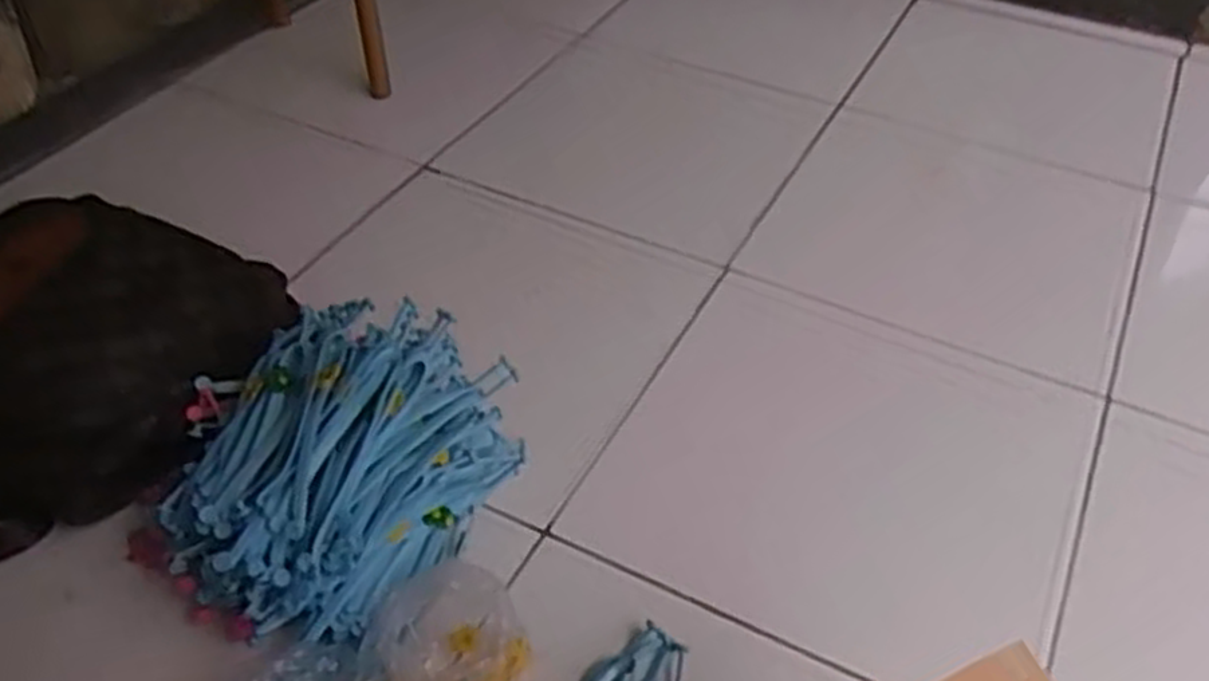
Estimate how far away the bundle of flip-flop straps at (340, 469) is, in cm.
78.7
